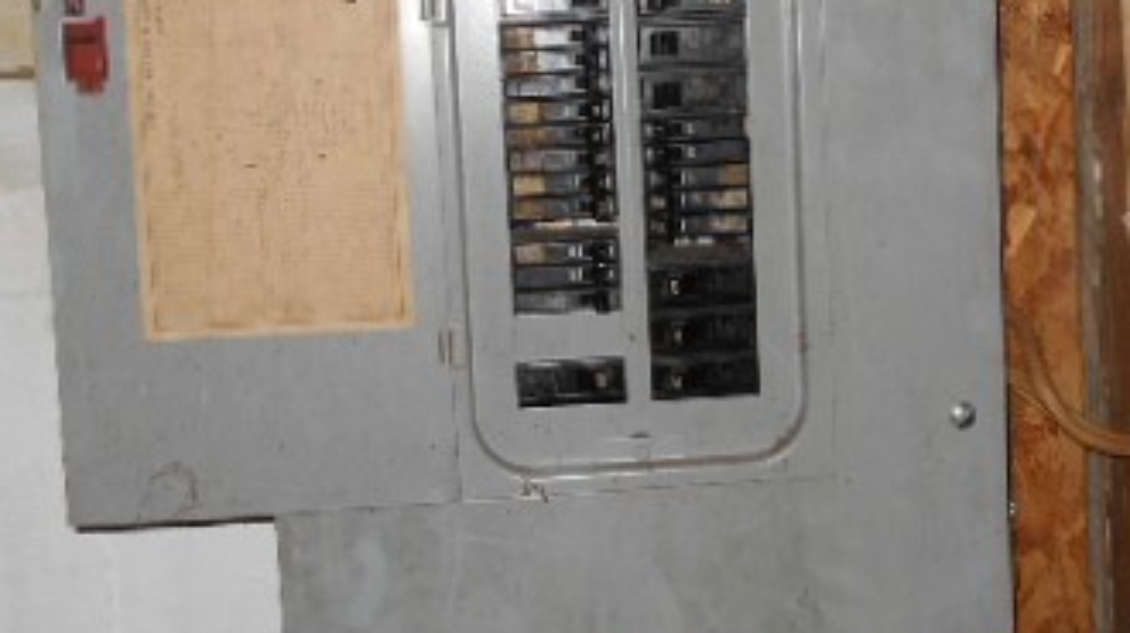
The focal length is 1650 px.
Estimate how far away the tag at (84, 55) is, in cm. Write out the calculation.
Edge pixels: (83, 17), (88, 95)
Real size: about 4.0 cm
Size in the image = sqrt((88 - 83)^2 + (95 - 17)^2) = 78 px
Depth = focal length * real size / size in the image = 1650 * 4.0 / 78 = 84.6 cm
